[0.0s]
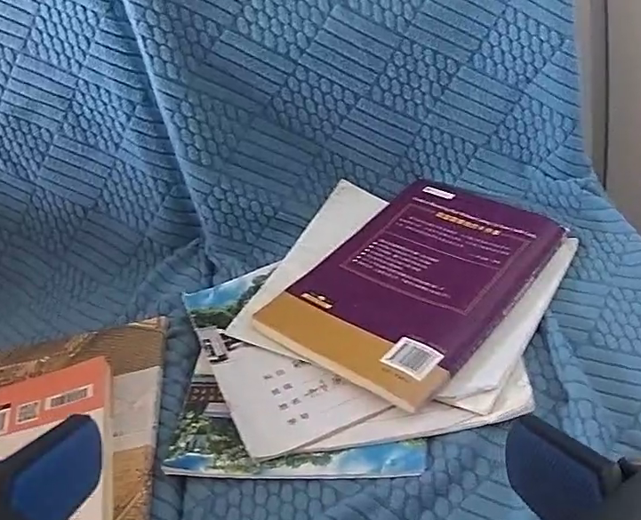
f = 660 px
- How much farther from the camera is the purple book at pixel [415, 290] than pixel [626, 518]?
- ~39.9 centimeters.
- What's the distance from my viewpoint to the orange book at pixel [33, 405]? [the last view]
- ~47.5 centimeters.
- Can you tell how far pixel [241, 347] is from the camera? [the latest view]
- ~49.8 centimeters.
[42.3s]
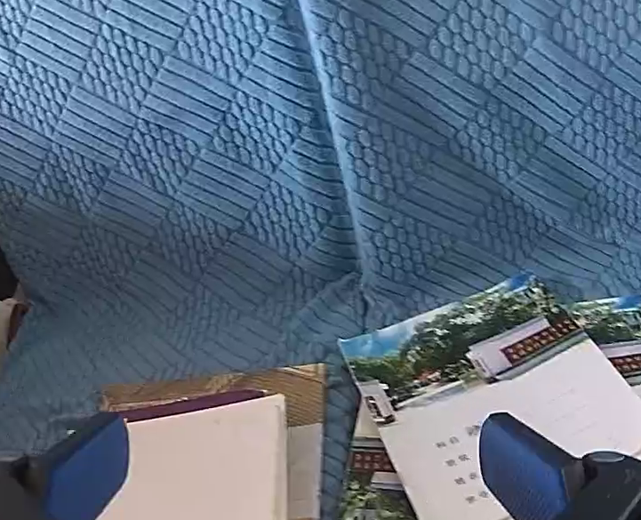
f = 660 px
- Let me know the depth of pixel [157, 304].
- ~61.0 centimeters.
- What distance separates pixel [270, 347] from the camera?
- ~52.7 centimeters.
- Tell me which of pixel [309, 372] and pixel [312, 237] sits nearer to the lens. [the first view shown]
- Pixel [309, 372].
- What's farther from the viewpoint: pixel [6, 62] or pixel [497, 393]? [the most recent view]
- Pixel [6, 62].
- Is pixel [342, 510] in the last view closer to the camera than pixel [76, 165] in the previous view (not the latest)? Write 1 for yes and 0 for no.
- 1
